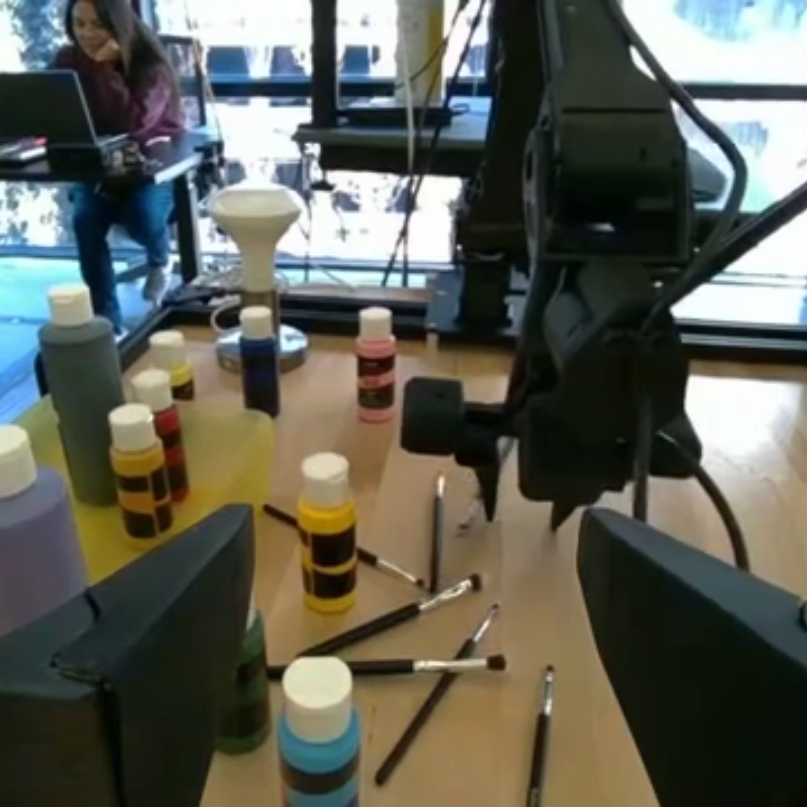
(1) If the robot kept only the right half of the image, would the grey bottle located at column 79, row 344 still be visible? Answer in JSON.
Solution: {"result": "no"}
(2) To push the grey bottle located at column 79, row 344 off the farther of the photo's left and right edges, which side of it do I poke, right or left? Answer in JSON.
Solution: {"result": "left"}
(3) To get rid of the small red paint bottle located at column 153, row 379 with a single half-width crop, which side should I cut away, left or right? Answer in JSON.
Solution: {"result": "left"}
